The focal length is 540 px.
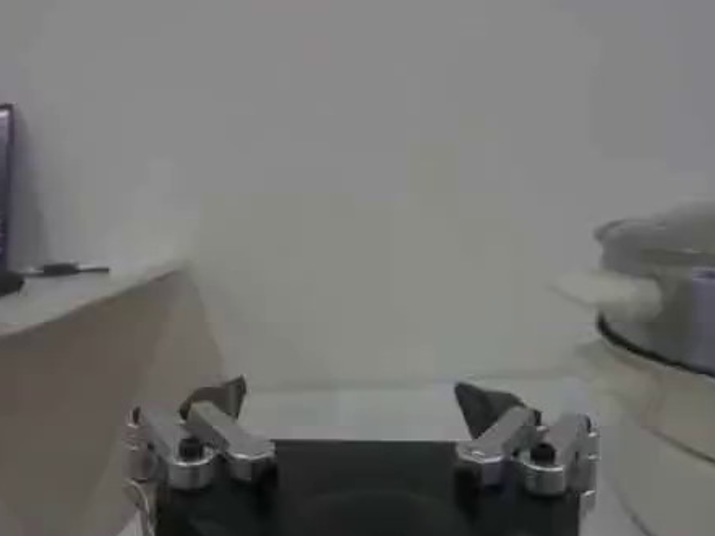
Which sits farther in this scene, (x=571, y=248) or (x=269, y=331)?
(x=269, y=331)

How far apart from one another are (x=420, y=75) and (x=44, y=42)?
54.7cm

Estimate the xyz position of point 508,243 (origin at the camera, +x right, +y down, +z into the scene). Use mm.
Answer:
(194, -32, 704)

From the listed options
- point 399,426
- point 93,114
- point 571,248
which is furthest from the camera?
point 93,114

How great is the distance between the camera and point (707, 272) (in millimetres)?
311

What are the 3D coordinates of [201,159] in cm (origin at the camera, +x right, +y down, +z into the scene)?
(-22.0, -15.3, 74.1)

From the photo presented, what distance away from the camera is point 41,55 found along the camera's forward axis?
29.44 inches

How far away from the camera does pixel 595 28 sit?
649 millimetres

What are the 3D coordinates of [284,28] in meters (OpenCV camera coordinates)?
(-0.097, -0.319, 0.699)

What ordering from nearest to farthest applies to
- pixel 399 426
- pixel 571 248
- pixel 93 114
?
1. pixel 399 426
2. pixel 571 248
3. pixel 93 114

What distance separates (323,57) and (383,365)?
425 mm

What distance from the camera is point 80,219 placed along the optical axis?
77.8cm

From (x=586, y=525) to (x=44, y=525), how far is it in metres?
0.87

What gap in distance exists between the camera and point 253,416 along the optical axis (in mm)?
698

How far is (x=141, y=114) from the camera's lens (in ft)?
2.43

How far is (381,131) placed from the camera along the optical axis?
70.3 centimetres

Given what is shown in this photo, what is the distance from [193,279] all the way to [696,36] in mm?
705

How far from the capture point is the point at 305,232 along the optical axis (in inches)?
29.04

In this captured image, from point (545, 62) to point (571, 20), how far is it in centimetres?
5.5

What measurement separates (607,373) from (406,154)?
408 mm

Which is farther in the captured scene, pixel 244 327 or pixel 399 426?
pixel 244 327

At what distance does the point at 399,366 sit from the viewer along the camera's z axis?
749 millimetres
